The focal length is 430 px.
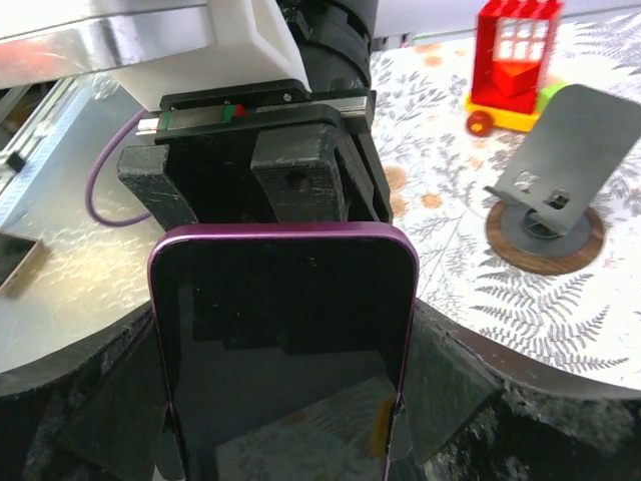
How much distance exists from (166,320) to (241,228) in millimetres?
33

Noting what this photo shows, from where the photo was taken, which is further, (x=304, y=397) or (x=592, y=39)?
(x=592, y=39)

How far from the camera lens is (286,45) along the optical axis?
0.12 meters

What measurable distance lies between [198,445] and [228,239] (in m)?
0.07

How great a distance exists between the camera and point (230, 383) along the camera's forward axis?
0.404 ft

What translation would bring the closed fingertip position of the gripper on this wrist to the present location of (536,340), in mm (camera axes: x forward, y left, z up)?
(199, -179, -58)

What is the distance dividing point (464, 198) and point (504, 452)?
396 mm

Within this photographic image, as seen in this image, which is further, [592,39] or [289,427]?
[592,39]

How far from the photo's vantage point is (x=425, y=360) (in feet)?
0.37

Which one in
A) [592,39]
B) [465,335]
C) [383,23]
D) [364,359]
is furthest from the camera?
[383,23]

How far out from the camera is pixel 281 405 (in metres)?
0.13

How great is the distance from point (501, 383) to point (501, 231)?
357mm

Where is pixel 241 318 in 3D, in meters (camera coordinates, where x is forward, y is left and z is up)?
(0.116, 0.022, -0.021)

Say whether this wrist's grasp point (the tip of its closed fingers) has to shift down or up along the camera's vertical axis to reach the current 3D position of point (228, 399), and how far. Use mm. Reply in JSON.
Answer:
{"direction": "down", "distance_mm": 27}

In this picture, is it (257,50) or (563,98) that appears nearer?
(257,50)

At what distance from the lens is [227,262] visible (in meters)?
0.11

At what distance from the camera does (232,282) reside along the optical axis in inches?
4.41

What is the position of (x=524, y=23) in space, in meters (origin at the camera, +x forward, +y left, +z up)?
(0.417, -0.189, 0.202)

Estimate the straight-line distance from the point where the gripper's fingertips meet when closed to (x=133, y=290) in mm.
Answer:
366

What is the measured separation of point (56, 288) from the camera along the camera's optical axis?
0.48 m

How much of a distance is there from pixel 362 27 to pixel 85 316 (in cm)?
42.0

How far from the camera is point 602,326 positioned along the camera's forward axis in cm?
34.4

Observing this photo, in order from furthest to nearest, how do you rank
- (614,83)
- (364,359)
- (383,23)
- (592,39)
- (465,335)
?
(383,23) > (592,39) > (614,83) > (364,359) > (465,335)

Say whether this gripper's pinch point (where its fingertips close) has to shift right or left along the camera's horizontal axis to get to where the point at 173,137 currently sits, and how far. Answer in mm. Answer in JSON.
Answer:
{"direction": "left", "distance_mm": 33}

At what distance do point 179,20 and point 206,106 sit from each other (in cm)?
4.2

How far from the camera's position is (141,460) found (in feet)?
0.34

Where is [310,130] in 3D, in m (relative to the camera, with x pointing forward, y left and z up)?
(0.116, 0.003, 0.029)
